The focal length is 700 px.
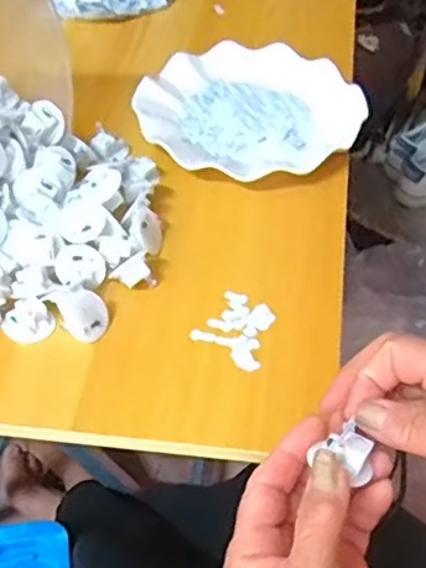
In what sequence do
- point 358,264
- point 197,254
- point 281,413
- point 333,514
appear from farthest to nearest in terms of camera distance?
point 358,264
point 197,254
point 281,413
point 333,514

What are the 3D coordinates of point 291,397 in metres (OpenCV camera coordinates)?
(0.049, 0.071, 0.429)

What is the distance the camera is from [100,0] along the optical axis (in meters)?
0.76

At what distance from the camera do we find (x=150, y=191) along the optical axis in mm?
555

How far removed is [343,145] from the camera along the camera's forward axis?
0.59 metres

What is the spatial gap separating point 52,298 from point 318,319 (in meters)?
0.18

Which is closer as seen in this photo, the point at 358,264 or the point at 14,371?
the point at 14,371

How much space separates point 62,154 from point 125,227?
0.09 metres

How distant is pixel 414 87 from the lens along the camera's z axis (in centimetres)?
153.7

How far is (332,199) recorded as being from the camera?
56.0 centimetres

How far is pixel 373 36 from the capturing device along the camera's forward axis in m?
1.27

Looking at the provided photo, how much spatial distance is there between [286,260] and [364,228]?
2.657 ft

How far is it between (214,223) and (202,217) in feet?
0.04

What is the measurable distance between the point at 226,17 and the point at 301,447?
572 mm

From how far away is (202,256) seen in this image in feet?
1.73

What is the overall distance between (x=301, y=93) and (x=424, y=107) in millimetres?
960

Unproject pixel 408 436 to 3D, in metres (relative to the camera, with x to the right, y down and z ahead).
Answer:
(0.095, 0.074, 0.329)

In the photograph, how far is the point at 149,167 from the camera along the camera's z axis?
577 mm

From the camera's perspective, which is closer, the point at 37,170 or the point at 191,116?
the point at 37,170

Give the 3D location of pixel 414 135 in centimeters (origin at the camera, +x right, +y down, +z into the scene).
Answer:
(38.2, -27.3, 137.4)

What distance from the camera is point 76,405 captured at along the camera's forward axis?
429 mm

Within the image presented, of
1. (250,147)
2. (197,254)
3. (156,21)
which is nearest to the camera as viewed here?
(197,254)
